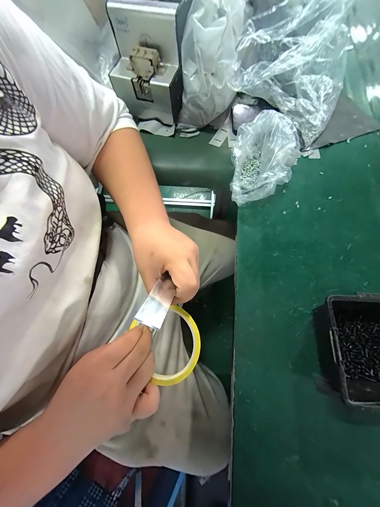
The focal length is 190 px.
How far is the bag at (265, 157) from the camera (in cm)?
33.7
